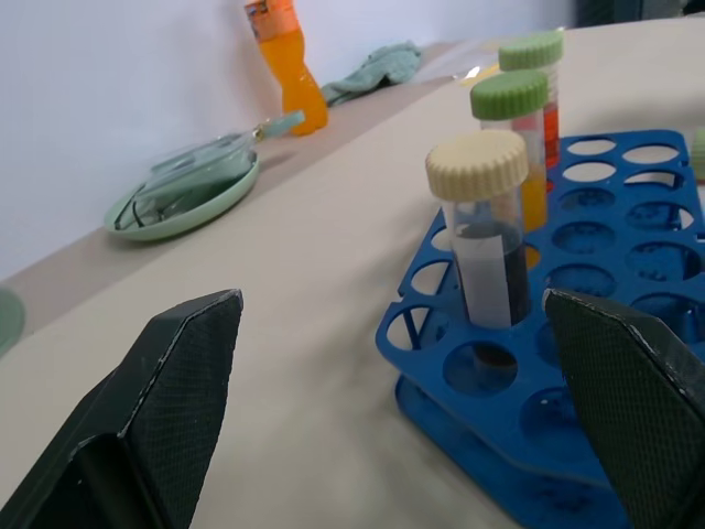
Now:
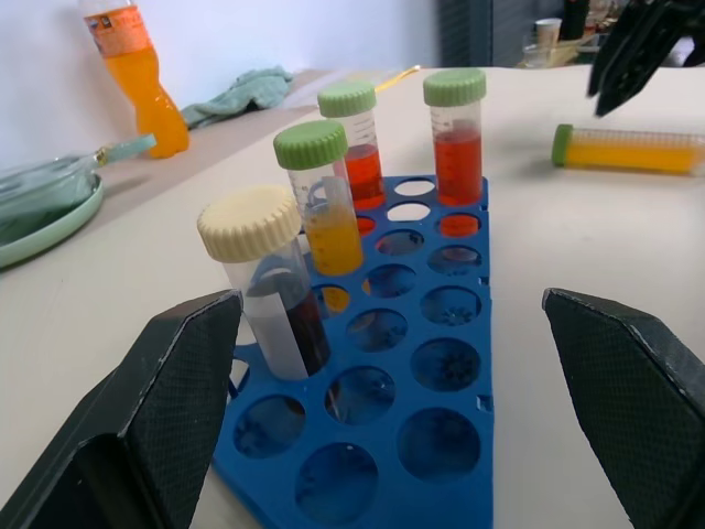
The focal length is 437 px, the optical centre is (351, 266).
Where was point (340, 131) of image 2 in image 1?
[543, 80]
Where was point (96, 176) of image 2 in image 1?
[253, 152]
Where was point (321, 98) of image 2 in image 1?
[502, 53]
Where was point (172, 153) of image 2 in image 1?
[313, 130]
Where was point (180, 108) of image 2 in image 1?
[320, 86]
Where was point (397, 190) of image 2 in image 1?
[571, 150]
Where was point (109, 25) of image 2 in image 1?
[266, 11]
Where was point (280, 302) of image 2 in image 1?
[500, 245]
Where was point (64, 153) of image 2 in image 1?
[226, 132]
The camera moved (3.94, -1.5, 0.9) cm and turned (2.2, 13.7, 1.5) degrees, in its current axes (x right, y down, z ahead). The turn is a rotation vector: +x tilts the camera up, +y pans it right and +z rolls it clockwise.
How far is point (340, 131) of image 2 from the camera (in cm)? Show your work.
Same point in image 1: (543, 80)
Lens distortion: small
Corrected for the turn = (543, 80) rotated by (-2.2, -13.7, -1.5) degrees = (422, 108)
Parallax in x = 422 − 340 = 82 px
Pixels from centre = 422 − 351 = 71 px
Depth = (focal length × move right − pixels from centre × move ahead) ÷ parallax = (437 × 3.94 − 71 × 0.9) ÷ 82 = (1721.78 − 63.9) ÷ 82 = 1657.88 ÷ 82 = 20.2 cm
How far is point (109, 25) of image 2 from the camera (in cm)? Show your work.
Same point in image 1: (266, 11)
Lens distortion: small
Corrected for the turn = (266, 11) rotated by (-2.2, -13.7, -1.5) degrees = (146, 17)
Parallax in x = 146 − 109 = 37 px
Pixels from centre = 146 − 351 = -205 px
Depth = (focal length × move right − pixels from centre × move ahead) ÷ parallax = (437 × 3.94 − (-205) × 0.9) ÷ 37 = (1721.78 − (-184.5)) ÷ 37 = 1906.28 ÷ 37 = 51.5 cm
